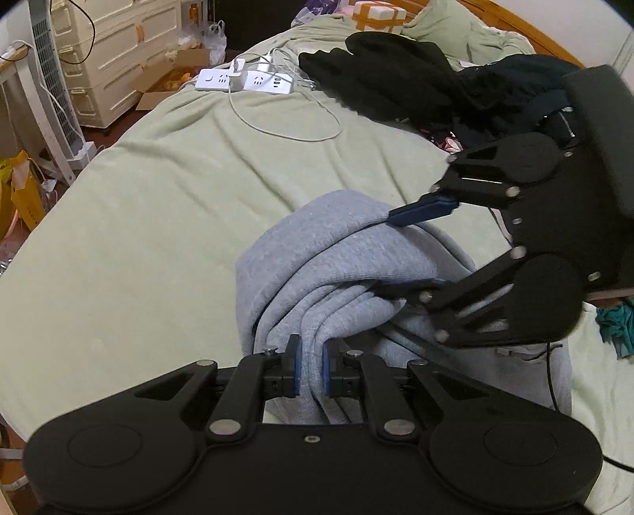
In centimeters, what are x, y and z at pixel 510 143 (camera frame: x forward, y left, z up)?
(14.9, -13.0, 8.8)

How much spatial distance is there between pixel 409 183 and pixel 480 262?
0.183 meters

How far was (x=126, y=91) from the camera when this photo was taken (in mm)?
1113

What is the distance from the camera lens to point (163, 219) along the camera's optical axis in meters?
0.374

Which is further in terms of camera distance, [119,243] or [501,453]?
[119,243]

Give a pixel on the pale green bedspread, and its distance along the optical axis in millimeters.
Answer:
(167, 206), 384 millimeters

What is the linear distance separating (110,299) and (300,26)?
1.177 metres

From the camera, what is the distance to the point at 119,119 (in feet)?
3.957

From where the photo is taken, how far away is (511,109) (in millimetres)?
494

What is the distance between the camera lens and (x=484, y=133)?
56.9 cm

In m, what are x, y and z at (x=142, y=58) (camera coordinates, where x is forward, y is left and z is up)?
(1.065, 0.921, 1.173)

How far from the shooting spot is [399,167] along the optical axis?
502 millimetres

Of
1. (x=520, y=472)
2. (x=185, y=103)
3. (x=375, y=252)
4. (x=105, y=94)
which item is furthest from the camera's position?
(x=105, y=94)

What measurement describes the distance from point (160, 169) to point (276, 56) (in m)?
0.541

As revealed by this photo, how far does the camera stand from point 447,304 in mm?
160

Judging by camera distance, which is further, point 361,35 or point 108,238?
point 361,35

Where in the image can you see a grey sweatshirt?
(329, 253)

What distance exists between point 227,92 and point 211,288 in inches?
18.66

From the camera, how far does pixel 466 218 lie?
1.558 ft
